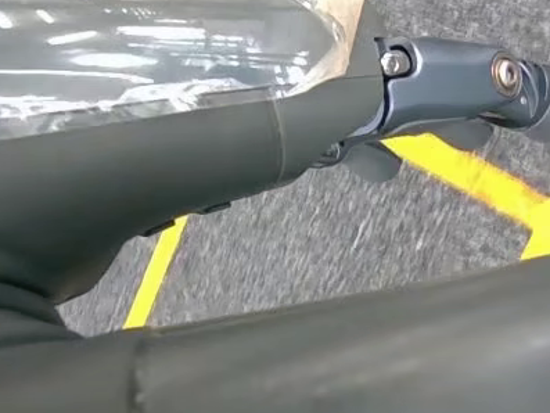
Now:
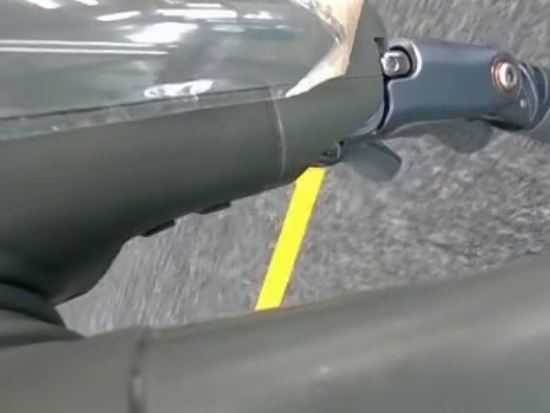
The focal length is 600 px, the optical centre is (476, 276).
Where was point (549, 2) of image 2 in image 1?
out of view
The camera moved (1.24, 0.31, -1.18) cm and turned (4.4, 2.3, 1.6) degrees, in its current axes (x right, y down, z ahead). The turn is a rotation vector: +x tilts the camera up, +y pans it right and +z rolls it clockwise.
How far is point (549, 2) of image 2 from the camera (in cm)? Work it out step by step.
Same point in image 1: out of view, so can't triangulate
Depth: about 72.0 cm
